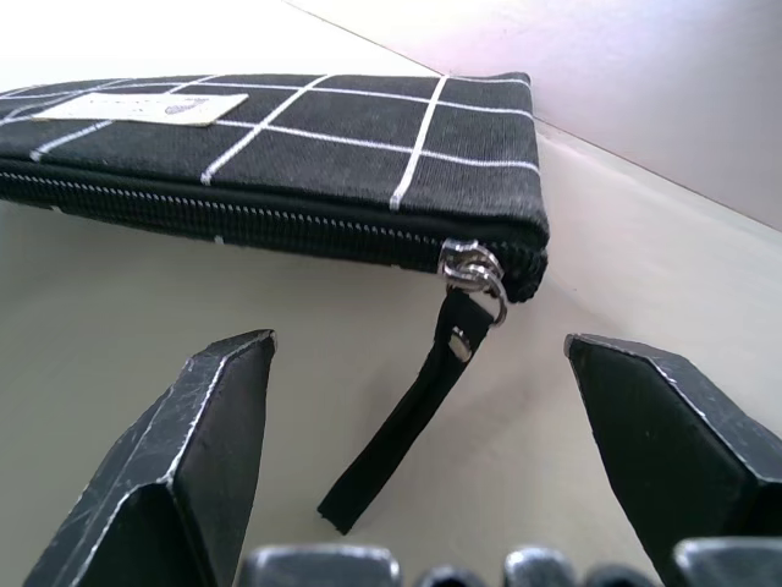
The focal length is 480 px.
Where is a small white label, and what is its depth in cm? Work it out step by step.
Location: (164, 109)
Edges: (50, 108), (229, 110)
Span in pixels = √((229 − 50)² + (110 − 108)²) = 179 px
Physical span ≈ 5.3 cm
Distance from the camera = focal length × physical span / span in pixels = 480 × 5.3 / 179 = 14.2 cm
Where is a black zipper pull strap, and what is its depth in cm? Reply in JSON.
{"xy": [466, 323], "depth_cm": 9.9}
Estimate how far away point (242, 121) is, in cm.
12.6
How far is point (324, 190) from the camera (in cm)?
9.7
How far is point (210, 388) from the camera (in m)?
0.069
